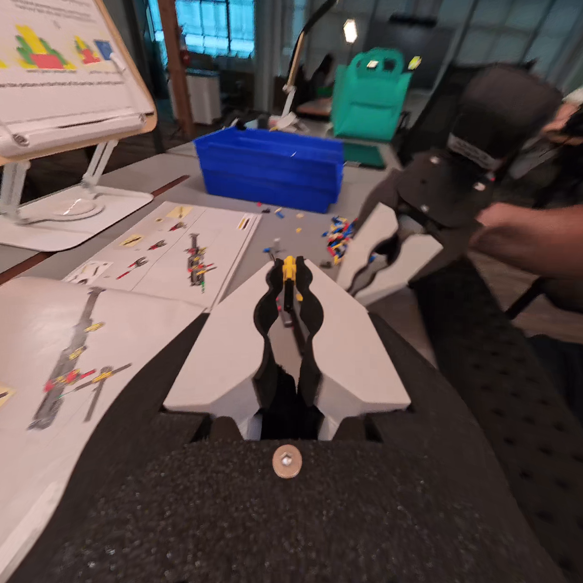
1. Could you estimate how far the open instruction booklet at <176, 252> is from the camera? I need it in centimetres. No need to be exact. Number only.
36
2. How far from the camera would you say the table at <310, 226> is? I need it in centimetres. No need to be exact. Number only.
47
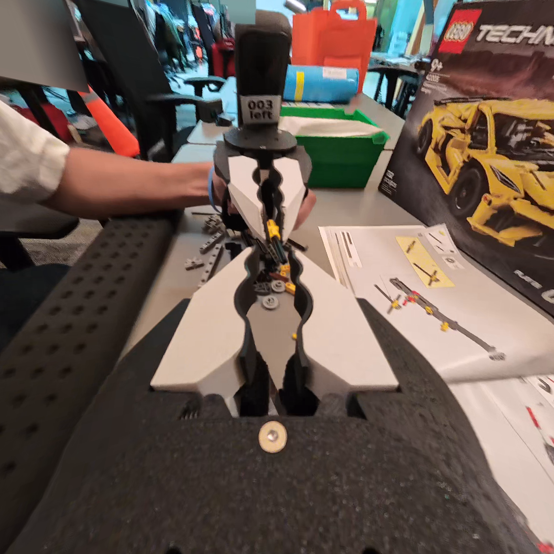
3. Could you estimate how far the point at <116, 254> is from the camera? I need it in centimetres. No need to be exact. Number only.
30
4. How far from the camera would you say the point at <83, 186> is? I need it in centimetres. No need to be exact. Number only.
32
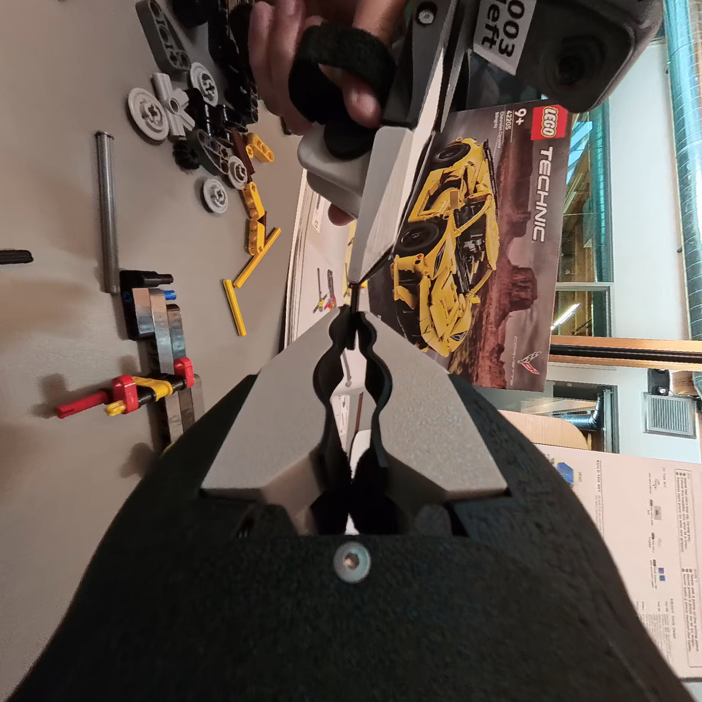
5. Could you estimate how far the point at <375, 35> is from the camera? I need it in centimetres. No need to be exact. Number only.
13
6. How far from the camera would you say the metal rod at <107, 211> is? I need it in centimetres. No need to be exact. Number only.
13
